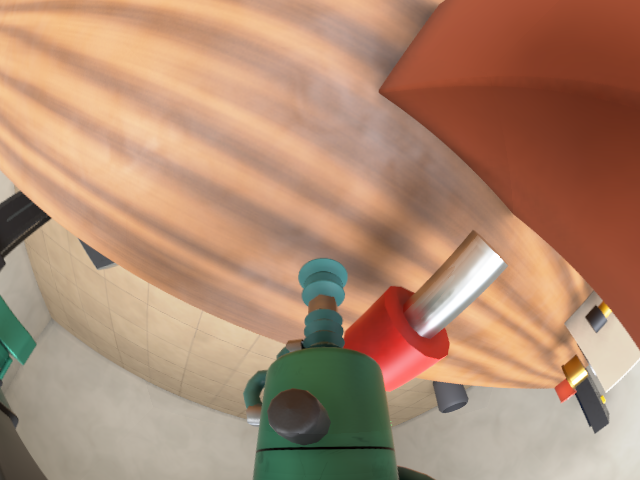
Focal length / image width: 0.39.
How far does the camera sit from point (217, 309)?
0.218 m

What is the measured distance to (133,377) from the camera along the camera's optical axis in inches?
82.66

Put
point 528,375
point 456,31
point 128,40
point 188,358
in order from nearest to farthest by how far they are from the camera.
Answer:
point 456,31 < point 128,40 < point 528,375 < point 188,358

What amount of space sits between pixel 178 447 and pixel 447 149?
3386 millimetres

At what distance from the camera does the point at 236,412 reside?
2.415 meters

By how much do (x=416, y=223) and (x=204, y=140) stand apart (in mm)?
156

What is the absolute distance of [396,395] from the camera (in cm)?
206.8

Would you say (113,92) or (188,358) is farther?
(188,358)

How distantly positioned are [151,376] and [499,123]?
3.263 m

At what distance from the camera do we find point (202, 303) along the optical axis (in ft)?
0.702

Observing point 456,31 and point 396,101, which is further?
point 396,101

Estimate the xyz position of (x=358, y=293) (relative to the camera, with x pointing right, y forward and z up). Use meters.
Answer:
(0.033, 0.204, -0.045)

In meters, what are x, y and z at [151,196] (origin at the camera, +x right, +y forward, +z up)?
(-0.129, 0.156, 0.033)

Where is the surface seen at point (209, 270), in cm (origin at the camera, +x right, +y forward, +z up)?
(-9.3, 19.2, -2.6)

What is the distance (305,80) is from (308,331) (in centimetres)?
13.0

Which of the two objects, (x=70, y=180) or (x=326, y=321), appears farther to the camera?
(x=70, y=180)

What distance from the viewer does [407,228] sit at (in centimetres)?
17.1

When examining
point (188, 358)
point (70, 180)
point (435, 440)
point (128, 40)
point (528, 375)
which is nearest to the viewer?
point (128, 40)

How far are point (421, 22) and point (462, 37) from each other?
85 millimetres

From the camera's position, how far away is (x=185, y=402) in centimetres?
228.4

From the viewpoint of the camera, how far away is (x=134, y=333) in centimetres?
160.9

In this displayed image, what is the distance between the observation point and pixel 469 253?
98 millimetres

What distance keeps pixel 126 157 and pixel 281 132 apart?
123 millimetres
